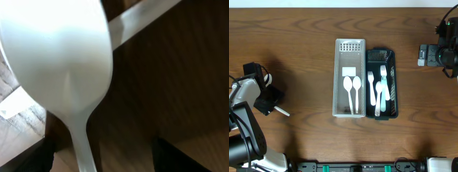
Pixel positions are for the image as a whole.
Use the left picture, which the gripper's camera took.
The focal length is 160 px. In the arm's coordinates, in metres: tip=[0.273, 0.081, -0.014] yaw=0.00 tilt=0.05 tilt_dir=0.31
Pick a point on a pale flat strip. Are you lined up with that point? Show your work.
Pale flat strip: pixel (140, 18)
Spot straight below the gripper: (99, 145)
Offset right in the picture ≈ 0.015 m
Offset up in the picture ≈ 0.070 m
Picture right, in the arm's axes = (cos(yaw), sin(yaw)) = (cos(0.00), sin(0.00)) = (1.000, 0.000)
Picture up, in the arm's axes = (-sin(yaw), cos(yaw)) = (0.000, 1.000)
Move = offset right · picture right + offset up · picture up = 0.015 · (1.000, 0.000) + 0.070 · (0.000, 1.000) = (0.015, 0.070) m
Goal = tip + move = (0.273, 0.081) + (0.015, 0.070) = (0.288, 0.151) m
Length of the move = √(0.015² + 0.070²) = 0.072 m
Lined up (within 0.02 m)? 0.072 ≥ 0.02, so no
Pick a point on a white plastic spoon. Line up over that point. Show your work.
White plastic spoon: pixel (58, 64)
Spot straight below the gripper: (99, 145)
Offset right in the picture ≈ -0.017 m
Offset up in the picture ≈ 0.054 m
Picture right, in the arm's axes = (cos(yaw), sin(yaw)) = (cos(0.00), sin(0.00)) = (1.000, 0.000)
Picture up, in the arm's axes = (-sin(yaw), cos(yaw)) = (0.000, 1.000)
Move = offset right · picture right + offset up · picture up = -0.017 · (1.000, 0.000) + 0.054 · (0.000, 1.000) = (-0.017, 0.054) m
Goal = tip + move = (0.273, 0.081) + (-0.017, 0.054) = (0.256, 0.135) m
Length of the move = √((-0.017)² + 0.054²) = 0.057 m
Lined up to begin with (within 0.02 m)? 0.057 ≥ 0.02, so no
